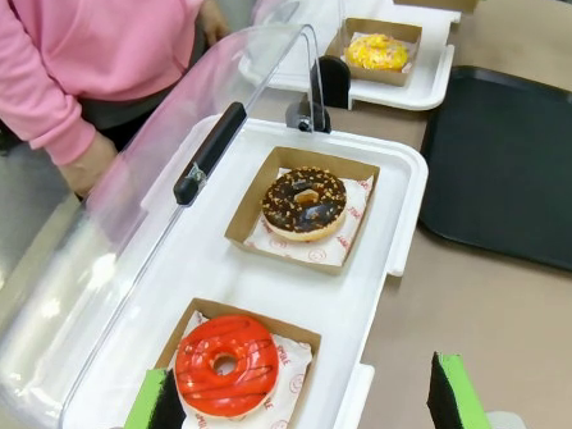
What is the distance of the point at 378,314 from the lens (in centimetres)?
43.9

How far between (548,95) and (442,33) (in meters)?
0.21

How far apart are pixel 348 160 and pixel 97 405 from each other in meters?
0.38

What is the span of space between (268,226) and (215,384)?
19.3 cm

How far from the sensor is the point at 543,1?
0.85 meters

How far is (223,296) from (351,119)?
0.30 meters

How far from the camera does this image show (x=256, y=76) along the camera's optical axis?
0.40 m

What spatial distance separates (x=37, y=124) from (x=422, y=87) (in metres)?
0.53

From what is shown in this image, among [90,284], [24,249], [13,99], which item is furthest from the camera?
[24,249]

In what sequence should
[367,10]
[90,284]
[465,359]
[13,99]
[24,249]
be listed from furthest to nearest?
[24,249] > [367,10] > [13,99] > [465,359] > [90,284]

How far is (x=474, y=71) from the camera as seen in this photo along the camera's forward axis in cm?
66.0

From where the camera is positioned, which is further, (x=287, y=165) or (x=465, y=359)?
(x=287, y=165)

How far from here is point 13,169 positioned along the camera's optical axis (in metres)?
1.96

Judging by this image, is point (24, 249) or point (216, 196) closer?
point (216, 196)

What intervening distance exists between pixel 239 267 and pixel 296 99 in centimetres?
23.7

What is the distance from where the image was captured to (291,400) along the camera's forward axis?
38.5 cm

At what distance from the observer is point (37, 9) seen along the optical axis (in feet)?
1.59

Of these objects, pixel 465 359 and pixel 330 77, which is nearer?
pixel 465 359

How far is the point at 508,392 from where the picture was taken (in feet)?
1.22

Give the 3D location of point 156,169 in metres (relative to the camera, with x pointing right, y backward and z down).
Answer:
(-0.103, -0.357, -0.037)

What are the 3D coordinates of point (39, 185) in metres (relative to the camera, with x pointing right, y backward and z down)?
(-1.106, -1.874, -0.148)

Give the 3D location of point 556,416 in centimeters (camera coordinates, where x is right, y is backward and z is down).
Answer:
(25.0, -34.7, 18.2)

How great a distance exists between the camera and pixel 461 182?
0.53 metres
